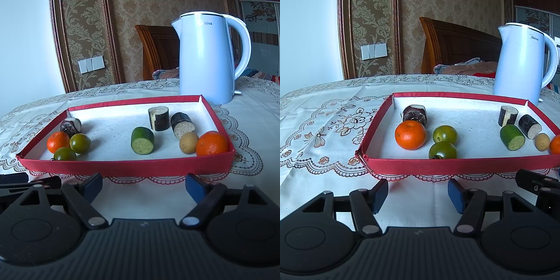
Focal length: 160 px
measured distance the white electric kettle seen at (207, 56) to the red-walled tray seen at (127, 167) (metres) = 0.311
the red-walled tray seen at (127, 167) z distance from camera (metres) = 0.182
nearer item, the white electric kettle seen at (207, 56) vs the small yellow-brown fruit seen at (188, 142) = small yellow-brown fruit
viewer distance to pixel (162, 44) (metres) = 1.152
